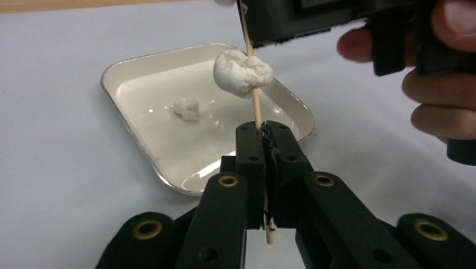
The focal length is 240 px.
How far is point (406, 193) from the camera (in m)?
0.217
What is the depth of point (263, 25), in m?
0.087
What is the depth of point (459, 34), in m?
0.087
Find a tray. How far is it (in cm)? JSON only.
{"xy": [184, 146], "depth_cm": 19.6}
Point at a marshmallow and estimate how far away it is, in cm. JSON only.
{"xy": [185, 105], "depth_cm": 22.4}
